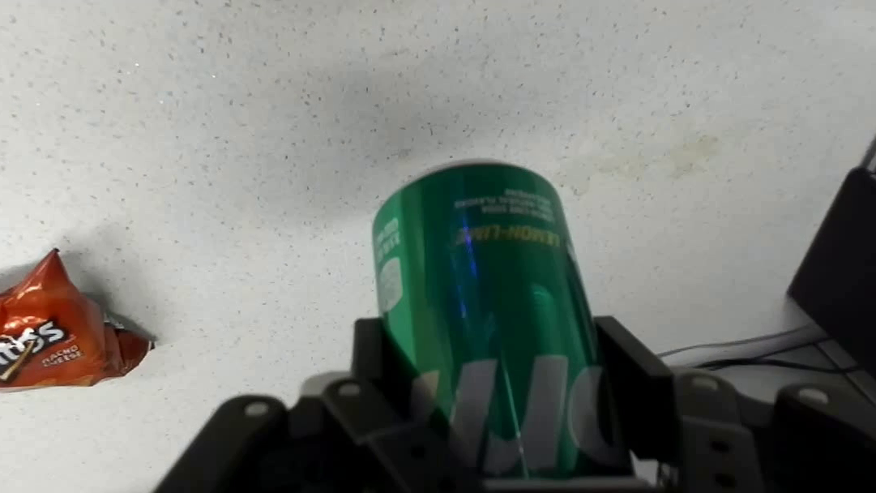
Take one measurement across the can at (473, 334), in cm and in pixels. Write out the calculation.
Real span ≈ 4.8 cm
Edges: (400, 355), (588, 303)
Span in pixels = √((588 − 400)² + (355 − 303)²) = 195 px
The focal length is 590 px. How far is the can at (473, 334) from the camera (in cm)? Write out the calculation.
Depth = focal length × real span ÷ span in pixels = 590 × 4.8 ÷ 195 = 14.5 cm
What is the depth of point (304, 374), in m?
0.55
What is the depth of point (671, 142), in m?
0.45
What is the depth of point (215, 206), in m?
0.41
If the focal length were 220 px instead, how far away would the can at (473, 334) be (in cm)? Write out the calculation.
Depth = focal length × real span ÷ span in pixels = 220 × 4.8 ÷ 195 = 5.4 cm
